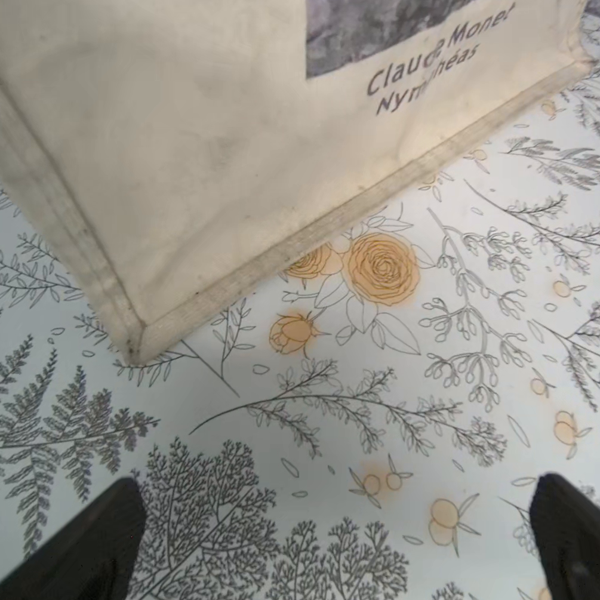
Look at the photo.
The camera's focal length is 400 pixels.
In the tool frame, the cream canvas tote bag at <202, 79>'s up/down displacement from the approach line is 8.0 cm up.
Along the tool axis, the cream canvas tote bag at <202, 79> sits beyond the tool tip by 6.7 cm.
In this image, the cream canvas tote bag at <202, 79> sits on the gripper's left.
